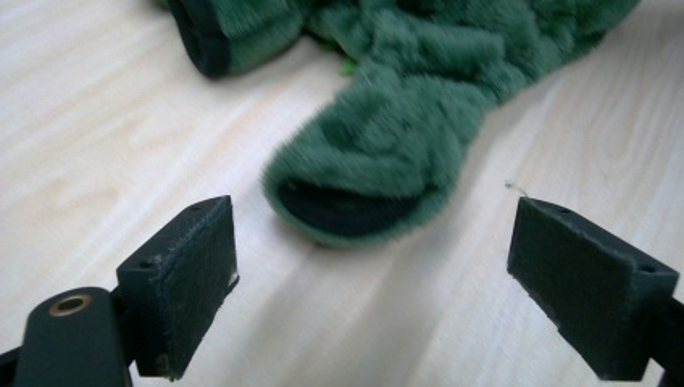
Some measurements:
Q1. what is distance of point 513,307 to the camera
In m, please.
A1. 0.127

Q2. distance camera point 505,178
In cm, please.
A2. 15.3

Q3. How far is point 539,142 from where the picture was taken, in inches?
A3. 6.4

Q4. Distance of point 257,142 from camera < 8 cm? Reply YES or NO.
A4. NO.

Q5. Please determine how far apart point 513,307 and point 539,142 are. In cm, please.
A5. 8.0

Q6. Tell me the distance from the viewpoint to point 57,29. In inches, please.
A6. 7.1

